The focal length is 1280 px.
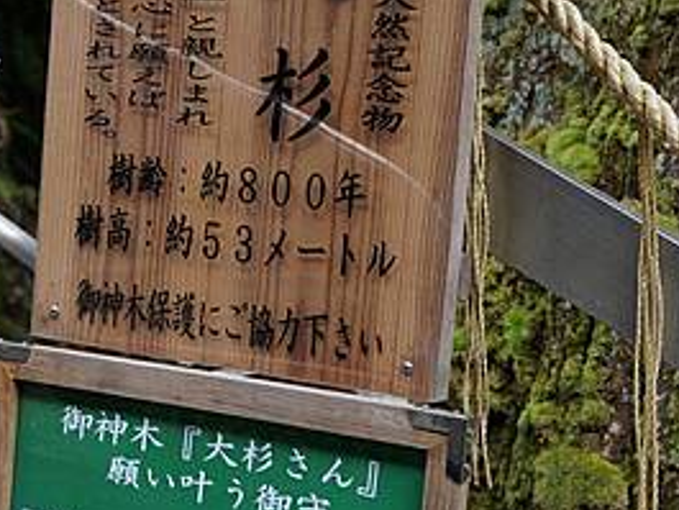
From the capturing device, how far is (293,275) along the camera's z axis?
4.33 ft

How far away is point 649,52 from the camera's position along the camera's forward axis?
207 centimetres

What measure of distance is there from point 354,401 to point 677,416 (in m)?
0.86

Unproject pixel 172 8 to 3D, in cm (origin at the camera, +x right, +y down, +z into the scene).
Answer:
(-18, -27, 137)

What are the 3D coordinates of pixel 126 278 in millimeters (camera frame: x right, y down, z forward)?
(-237, 26, 1408)

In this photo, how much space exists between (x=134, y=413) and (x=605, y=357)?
3.14 feet

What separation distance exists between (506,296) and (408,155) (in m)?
1.10

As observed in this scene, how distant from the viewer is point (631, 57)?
211 centimetres

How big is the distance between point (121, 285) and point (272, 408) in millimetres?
229

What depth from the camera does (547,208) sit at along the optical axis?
1.45 metres

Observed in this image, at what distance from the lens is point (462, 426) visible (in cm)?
126

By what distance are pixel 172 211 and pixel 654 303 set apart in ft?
1.66

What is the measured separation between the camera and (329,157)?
1297 millimetres

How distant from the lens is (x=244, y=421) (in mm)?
1350

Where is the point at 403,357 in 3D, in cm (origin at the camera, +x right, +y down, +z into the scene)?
(6, 10, 128)

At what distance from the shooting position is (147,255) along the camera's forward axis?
1395 mm

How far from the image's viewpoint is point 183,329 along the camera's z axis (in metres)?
1.38

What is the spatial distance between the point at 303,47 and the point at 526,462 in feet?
3.53
